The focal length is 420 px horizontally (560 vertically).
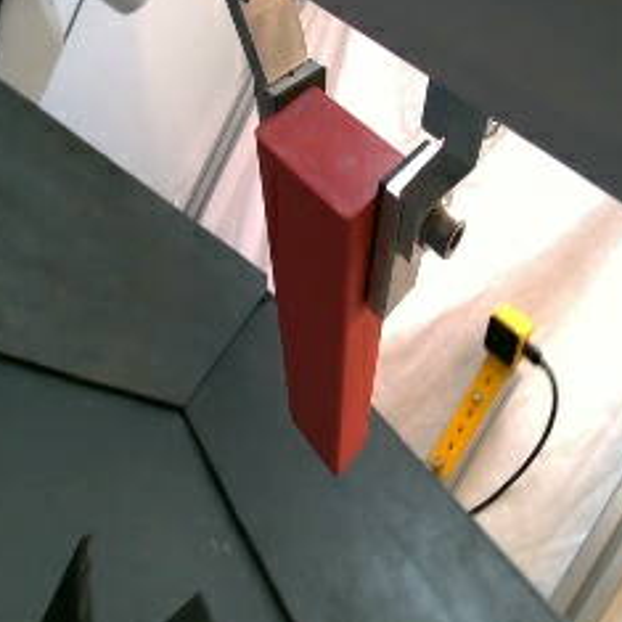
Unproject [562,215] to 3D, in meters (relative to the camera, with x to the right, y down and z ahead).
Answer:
(0.344, -0.098, 0.564)

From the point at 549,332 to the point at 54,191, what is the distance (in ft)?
1.987

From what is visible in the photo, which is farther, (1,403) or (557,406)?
(557,406)

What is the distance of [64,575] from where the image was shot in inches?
8.22

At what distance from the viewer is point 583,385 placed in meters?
0.496

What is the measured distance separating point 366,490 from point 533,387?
249mm

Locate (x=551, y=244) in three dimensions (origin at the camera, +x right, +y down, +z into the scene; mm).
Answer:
(328, -68, 561)

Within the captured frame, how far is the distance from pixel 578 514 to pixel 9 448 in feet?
1.872

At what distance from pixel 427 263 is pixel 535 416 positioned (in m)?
0.231

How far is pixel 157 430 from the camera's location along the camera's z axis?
19.17 inches

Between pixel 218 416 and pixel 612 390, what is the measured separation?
478 mm

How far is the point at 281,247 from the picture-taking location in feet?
0.470

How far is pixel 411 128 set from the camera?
75.3cm

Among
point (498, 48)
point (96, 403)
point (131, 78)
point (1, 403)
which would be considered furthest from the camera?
point (131, 78)

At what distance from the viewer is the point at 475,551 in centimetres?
41.3

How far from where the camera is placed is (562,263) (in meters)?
0.548

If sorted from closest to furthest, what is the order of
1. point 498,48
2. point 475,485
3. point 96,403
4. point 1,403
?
point 498,48 < point 1,403 < point 96,403 < point 475,485

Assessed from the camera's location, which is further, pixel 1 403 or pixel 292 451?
pixel 292 451

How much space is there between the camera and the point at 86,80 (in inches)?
33.74

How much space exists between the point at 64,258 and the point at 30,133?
10.3 centimetres

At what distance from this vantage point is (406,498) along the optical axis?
45.3cm

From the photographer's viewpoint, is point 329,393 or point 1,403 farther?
point 1,403

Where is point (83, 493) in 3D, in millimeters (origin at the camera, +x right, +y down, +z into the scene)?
(-190, 115, 341)
